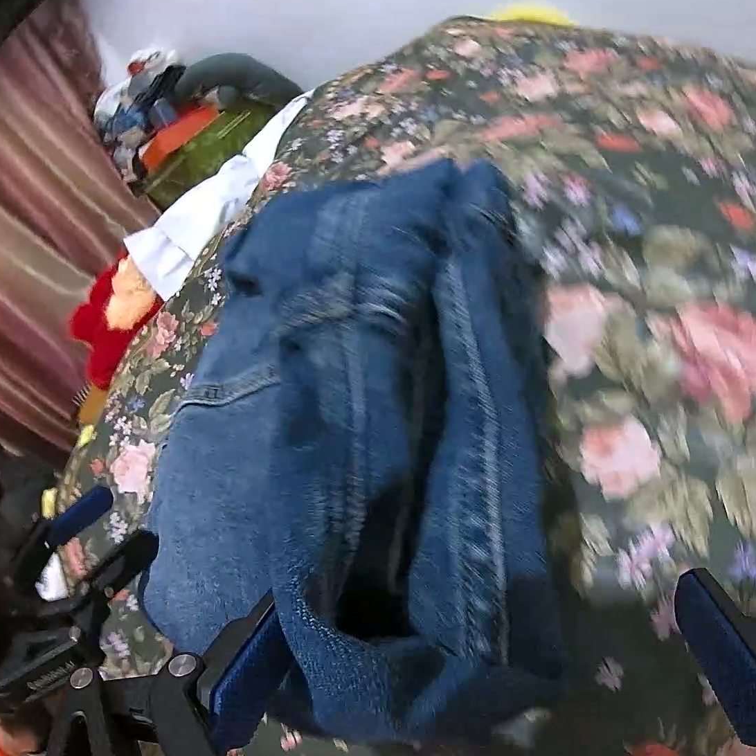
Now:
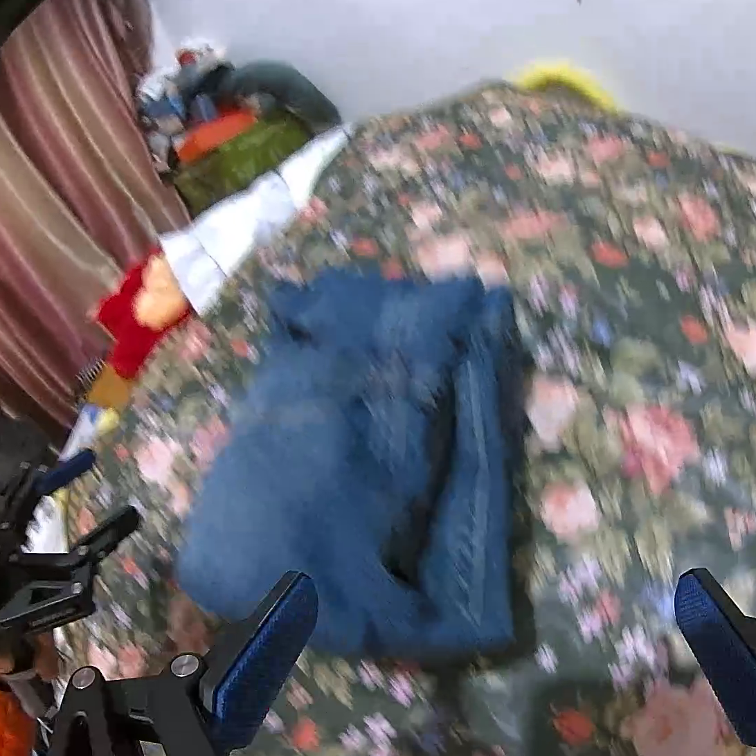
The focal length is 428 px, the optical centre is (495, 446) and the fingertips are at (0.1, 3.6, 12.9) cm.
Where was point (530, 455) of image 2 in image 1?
[554, 386]
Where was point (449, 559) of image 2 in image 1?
[452, 565]
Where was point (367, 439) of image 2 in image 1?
[316, 395]
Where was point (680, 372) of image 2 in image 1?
[735, 258]
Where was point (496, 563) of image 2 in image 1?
[523, 554]
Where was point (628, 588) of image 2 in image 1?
[715, 557]
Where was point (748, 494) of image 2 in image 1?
out of view
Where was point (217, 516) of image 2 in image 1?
[168, 532]
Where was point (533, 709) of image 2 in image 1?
[599, 749]
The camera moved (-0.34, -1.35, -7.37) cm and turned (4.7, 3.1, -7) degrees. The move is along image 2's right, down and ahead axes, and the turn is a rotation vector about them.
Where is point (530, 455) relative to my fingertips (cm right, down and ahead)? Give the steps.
In image 1: (554, 386)
Lens distortion: small
With the camera's turn undone = (554, 386) rotated by (-4.7, -3.1, 7) degrees = (535, 428)
Parallax in y = 428 − 455 = -27 px
Pixels from centre = 428 − 446 = -18 px
Depth = (focal length × move down − pixels from centre × move ahead) / parallax = (428 × (-1.35) − (-18) × (-7.37)) / (-27) = (-577.8 − 132.66) / (-27) = -710.46 / (-27) = 26.3 cm
Right of the camera = (x − centre x) × depth / focal length = (530 − 495) × 26.3 / 428 = 2.2 cm
Down from the camera = (y − centre y) × depth / focal length = (455 − 446) × 26.3 / 428 = 0.6 cm
From the fingertips = (right, down, depth) − fingertips = (2.2, 0.6, 26.3) − (0.1, 3.6, 12.9) = (2.1, -3.0, 13.4) cm
If I closed now, would that point be between the fingertips? no
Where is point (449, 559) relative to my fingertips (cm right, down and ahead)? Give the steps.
In image 1: (452, 565)
Lens distortion: small
With the camera's turn undone = (452, 565) rotated by (-4.7, -3.1, 7) degrees = (410, 597)
Parallax in x = 410 − 449 = -39 px
Pixels from centre = 410 − 495 = -85 px
Depth = (focal length × move right − pixels from centre × move ahead) / parallax = (428 × (-0.34) − (-85) × (-7.37)) / (-39) = (-145.52 − 626.45) / (-39) = -771.97 / (-39) = 19.8 cm
Right of the camera ≈ -2.2 cm
Down from the camera ≈ 5.4 cm
From the fingertips = (right, down, depth) − fingertips = (-2.2, 5.4, 19.8) − (0.1, 3.6, 12.9) = (-2.3, 1.8, 6.9) cm
If I closed now, would that point be between the fingertips? no
